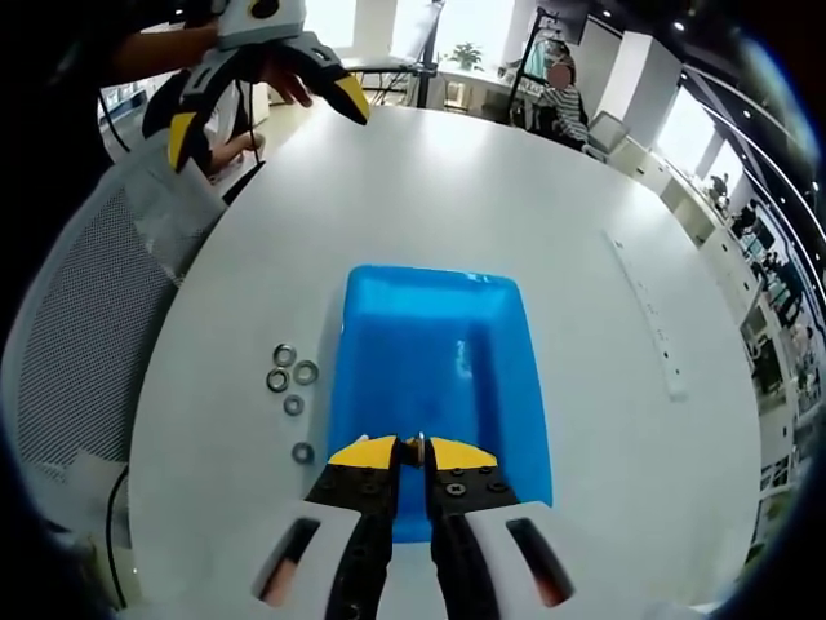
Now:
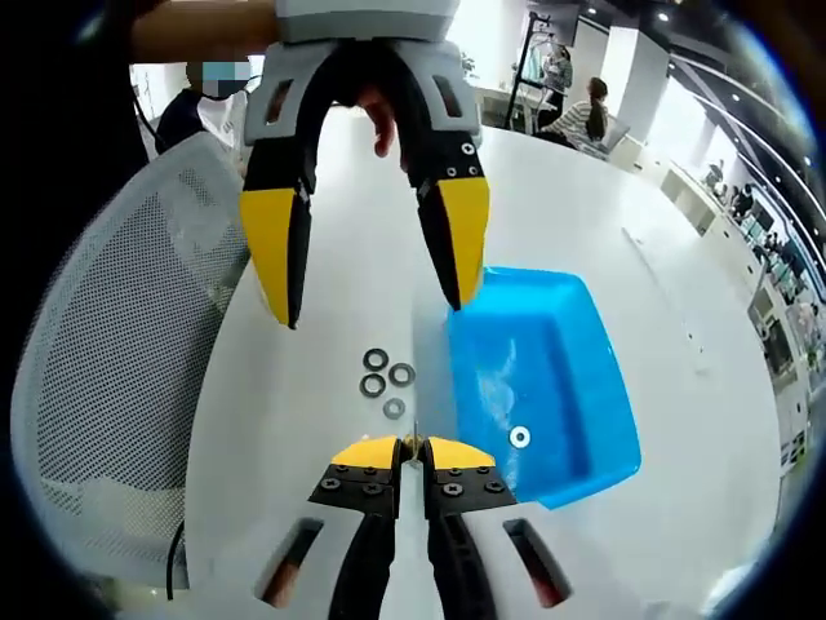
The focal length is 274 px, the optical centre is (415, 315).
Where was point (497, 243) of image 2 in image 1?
[443, 238]
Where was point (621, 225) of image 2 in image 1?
[602, 228]
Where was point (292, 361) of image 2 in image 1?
[216, 349]
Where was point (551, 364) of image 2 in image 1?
[475, 378]
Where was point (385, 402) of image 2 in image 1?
[285, 398]
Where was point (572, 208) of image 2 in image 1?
[545, 205]
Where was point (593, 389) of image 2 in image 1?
[515, 413]
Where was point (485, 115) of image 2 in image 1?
[485, 108]
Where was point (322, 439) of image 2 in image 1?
[229, 426]
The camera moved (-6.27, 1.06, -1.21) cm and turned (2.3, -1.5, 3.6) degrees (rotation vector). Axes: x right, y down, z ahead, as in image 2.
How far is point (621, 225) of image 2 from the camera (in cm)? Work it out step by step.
In image 1: (602, 228)
Lens distortion: too large to triangulate
Estimated depth ≈ 38.7 cm
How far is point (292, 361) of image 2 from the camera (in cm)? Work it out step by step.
In image 1: (216, 349)
Lens distortion: too large to triangulate
Estimated depth ≈ 20.0 cm
